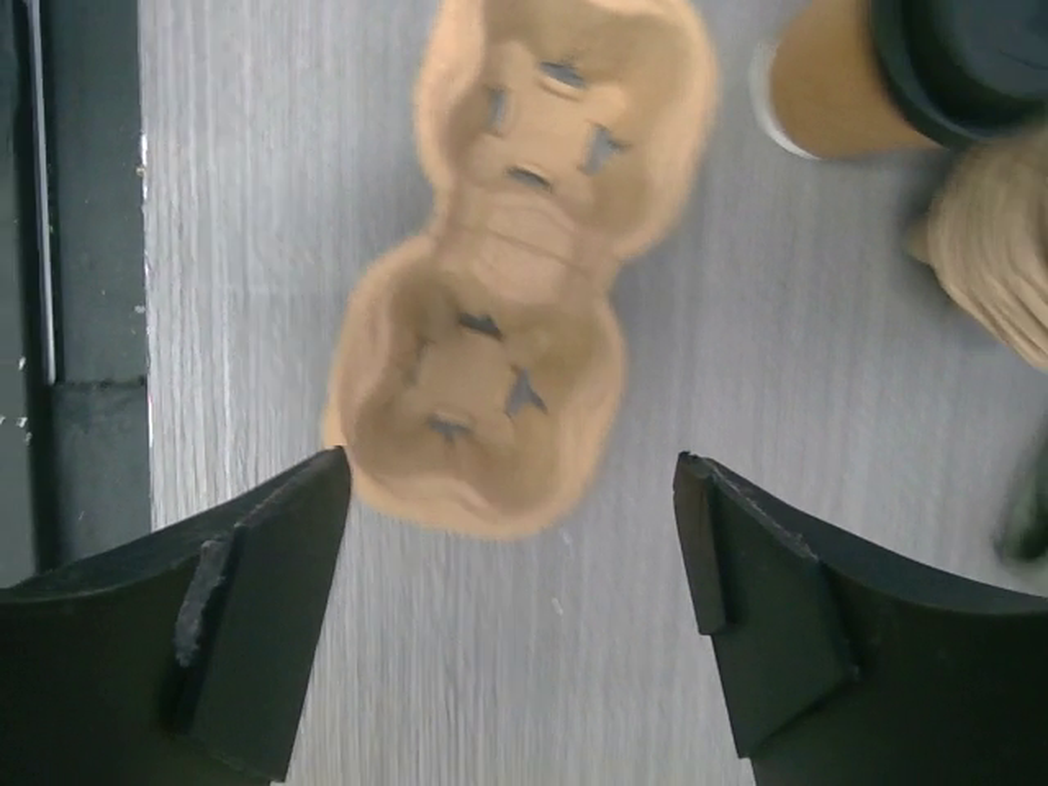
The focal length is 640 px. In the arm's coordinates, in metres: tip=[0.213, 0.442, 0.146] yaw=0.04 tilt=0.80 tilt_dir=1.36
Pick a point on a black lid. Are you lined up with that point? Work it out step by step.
Black lid: pixel (962, 61)
Where the gripper would land if lowered straight down: (447, 403)
Error right in the image ≈ 0.140 m
Error up in the image ≈ 0.113 m
Image right, in the arm's axes = (cos(yaw), sin(yaw)) = (cos(0.04), sin(0.04)) = (0.999, 0.040)
Image up, in the arm's axes = (-sin(yaw), cos(yaw)) = (-0.040, 0.999)
Move = error right × image right + error up × image up = 0.140 × (0.999, 0.040) + 0.113 × (-0.040, 0.999) = (0.135, 0.118) m
Target = tip + move = (0.213, 0.442) + (0.135, 0.118) = (0.348, 0.560) m
Distance to move = √(0.135² + 0.118²) = 0.179 m
Lined up (within 0.02 m)? 0.179 ≥ 0.02, so no
